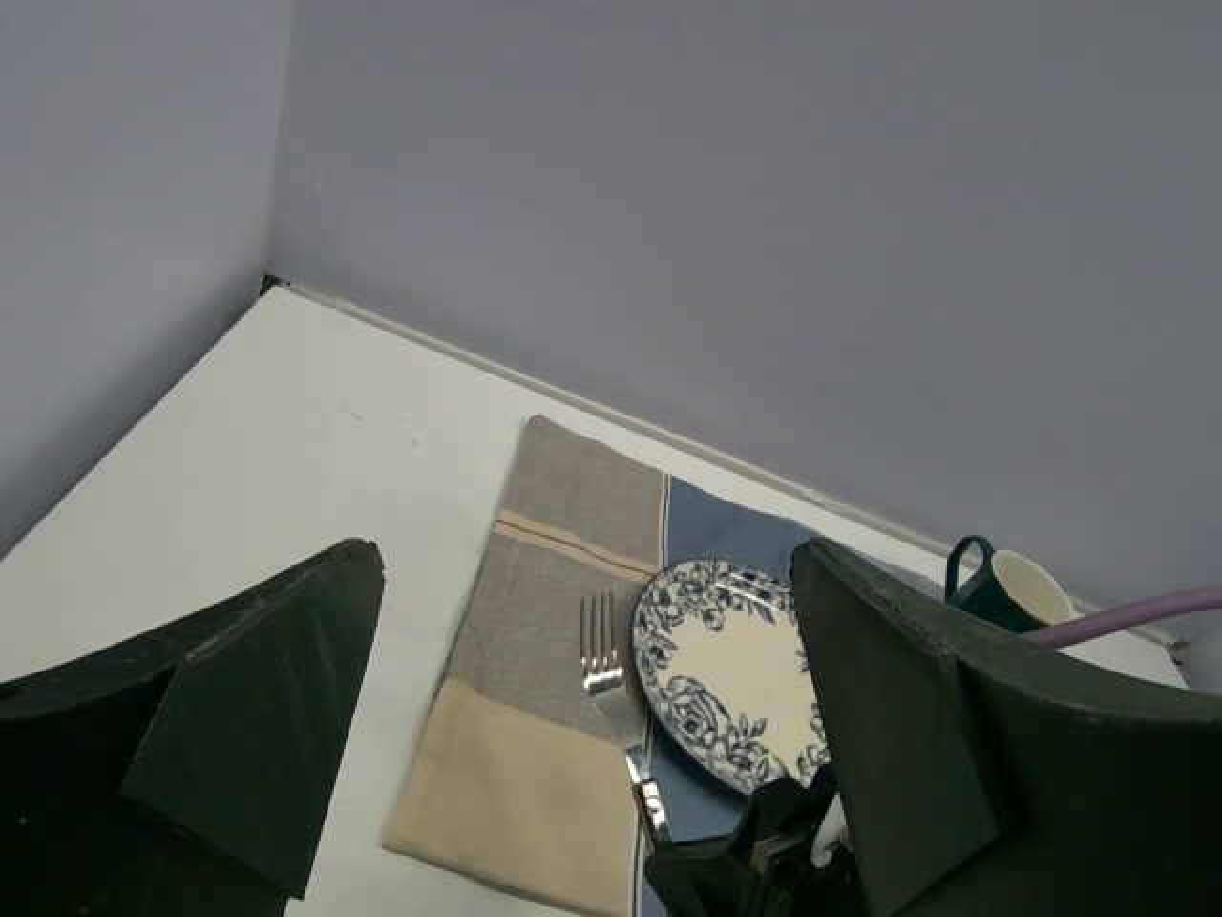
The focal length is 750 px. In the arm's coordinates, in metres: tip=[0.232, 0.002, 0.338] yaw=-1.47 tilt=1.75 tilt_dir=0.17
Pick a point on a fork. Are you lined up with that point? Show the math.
Fork: pixel (608, 669)
Where the gripper would land if it went straight down: below the picture
Error right in the picture ≈ 0.134 m
Error up in the picture ≈ 0.215 m
Picture right, in the arm's axes = (cos(yaw), sin(yaw)) = (cos(-1.47), sin(-1.47)) = (0.101, -0.995)
Picture up, in the arm's axes = (-sin(yaw), cos(yaw)) = (0.995, 0.101)
Move = error right · picture right + error up · picture up = 0.134 · (0.101, -0.995) + 0.215 · (0.995, 0.101) = (0.227, -0.112) m
New position = tip + move = (0.232, 0.002) + (0.227, -0.112) = (0.459, -0.110) m
Distance to move = √(0.227² + (-0.112)²) = 0.253 m
Lined up (within 0.02 m)? 0.253 ≥ 0.02, so no
